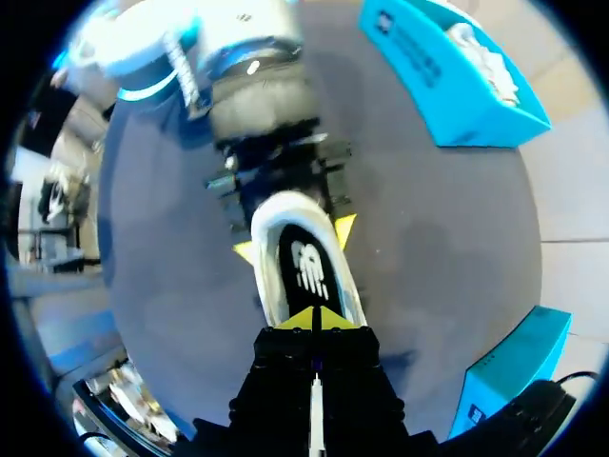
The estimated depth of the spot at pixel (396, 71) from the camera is 0.254 meters.
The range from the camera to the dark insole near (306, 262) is 0.191 meters.
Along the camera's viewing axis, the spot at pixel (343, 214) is 0.185 meters out.
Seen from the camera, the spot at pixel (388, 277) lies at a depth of 0.236 meters.
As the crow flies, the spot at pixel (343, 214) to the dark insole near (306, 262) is 0.057 meters.
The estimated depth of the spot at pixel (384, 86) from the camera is 0.252 meters.
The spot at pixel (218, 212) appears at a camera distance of 0.229 meters.
